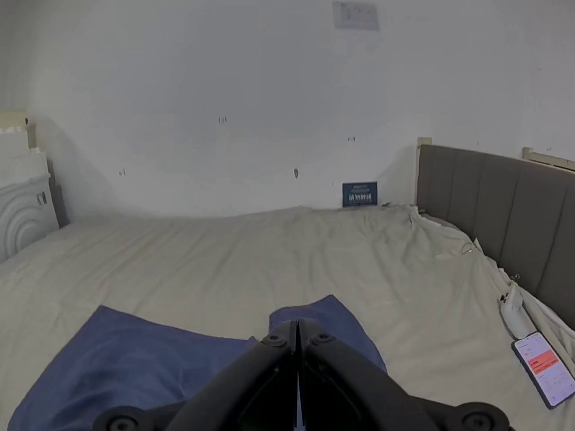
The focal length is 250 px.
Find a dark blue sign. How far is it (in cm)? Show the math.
Pixel: (356, 192)
Endpoints: (342, 195), (376, 193)
Span in pixels = √((376 − 342)² + (195 − 193)²) = 34 px
Actual span ≈ 17.5 cm
Depth = focal length × actual span / span in pixels = 250 × 17.5 / 34 = 128.7 cm
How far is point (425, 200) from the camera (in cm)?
100.2
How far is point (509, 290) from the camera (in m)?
0.40
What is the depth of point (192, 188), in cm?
120.6
